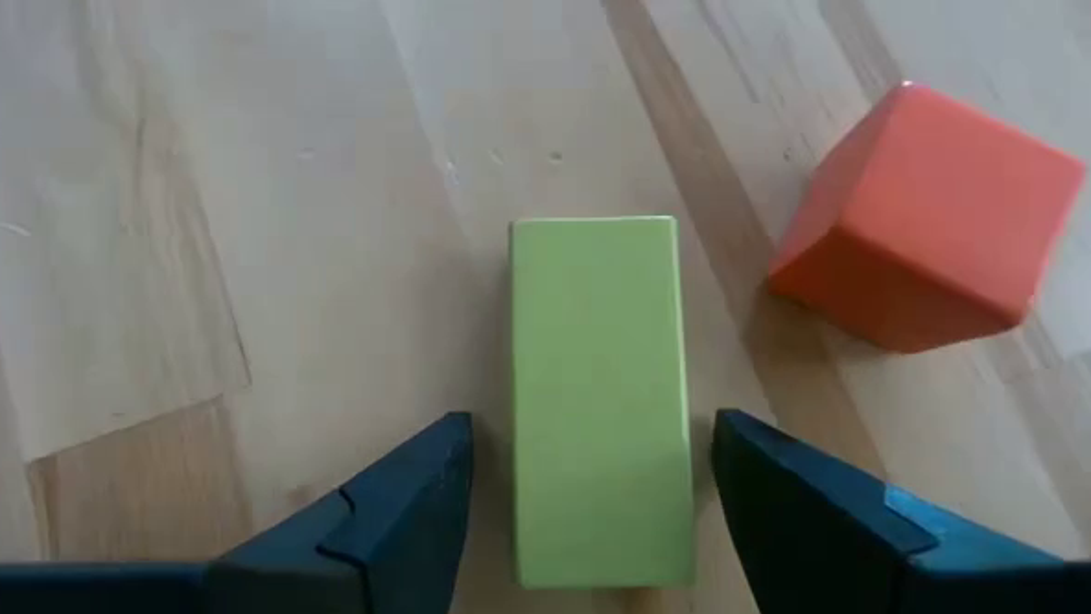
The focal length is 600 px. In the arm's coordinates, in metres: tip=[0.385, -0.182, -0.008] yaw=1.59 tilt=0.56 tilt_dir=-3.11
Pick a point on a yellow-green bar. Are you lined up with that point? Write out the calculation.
Yellow-green bar: at (598, 399)
Spot straight below the gripper: (603, 436)
Gap right in the image ≈ -0.003 m
Gap up in the image ≈ 0.004 m
Image right, in the arm's axes = (cos(yaw), sin(yaw)) = (cos(1.59), sin(1.59)) = (-0.019, 1.000)
Image up, in the arm's axes = (-sin(yaw), cos(yaw)) = (-1.000, -0.019)
Move = gap right * image right + gap up * image up = -0.003 * (-0.019, 1.000) + 0.004 * (-1.000, -0.019) = (-0.004, -0.003) m
Goal = tip + move = (0.385, -0.182) + (-0.004, -0.003) = (0.381, -0.185) m
Distance to move = sqrt((-0.004)^2 + (-0.003)^2) = 0.005 m
Lined up (within 0.02 m)? 0.005 < 0.02, so yes
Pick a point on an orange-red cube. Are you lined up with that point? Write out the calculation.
Orange-red cube: at (924, 218)
Spot straight below the gripper: (603, 436)
Gap right in the image ≈ 0.044 m
Gap up in the image ≈ 0.029 m
Image right, in the arm's axes = (cos(yaw), sin(yaw)) = (cos(1.59), sin(1.59)) = (-0.019, 1.000)
Image up, in the arm's axes = (-sin(yaw), cos(yaw)) = (-1.000, -0.019)
Move = gap right * image right + gap up * image up = 0.044 * (-0.019, 1.000) + 0.029 * (-1.000, -0.019) = (-0.030, 0.043) m
Goal = tip + move = (0.385, -0.182) + (-0.030, 0.043) = (0.355, -0.139) m
Distance to move = sqrt((-0.030)^2 + 0.043^2) = 0.052 m
Lined up (within 0.02 m)? 0.052 >= 0.02, so no
